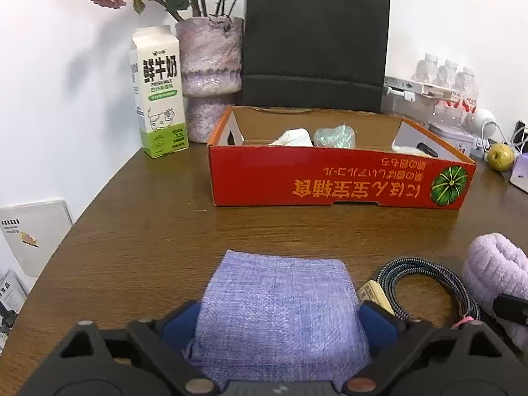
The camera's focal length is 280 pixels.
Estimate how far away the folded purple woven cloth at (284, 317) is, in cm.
14.3
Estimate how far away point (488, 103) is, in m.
0.544
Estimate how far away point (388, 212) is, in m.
0.307
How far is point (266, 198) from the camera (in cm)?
29.7
